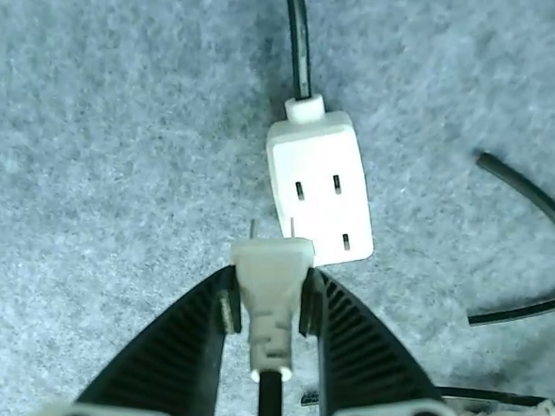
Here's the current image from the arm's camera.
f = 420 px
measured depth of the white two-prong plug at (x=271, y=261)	4.8in.
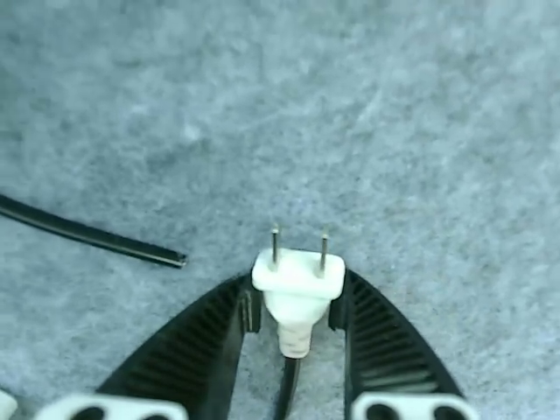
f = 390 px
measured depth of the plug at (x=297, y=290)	4.2in.
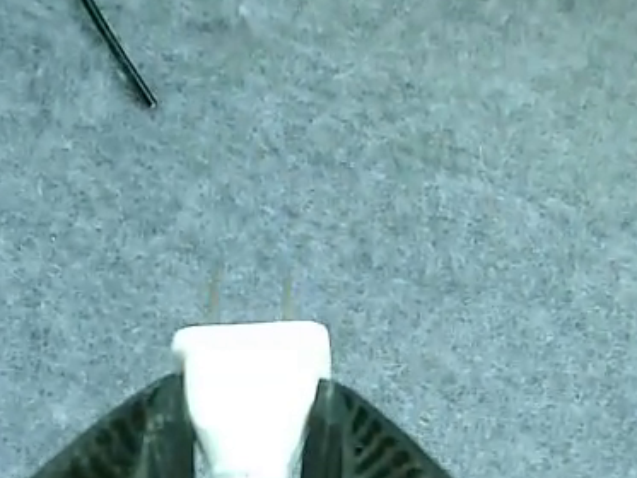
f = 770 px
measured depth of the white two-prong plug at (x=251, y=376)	4.8in.
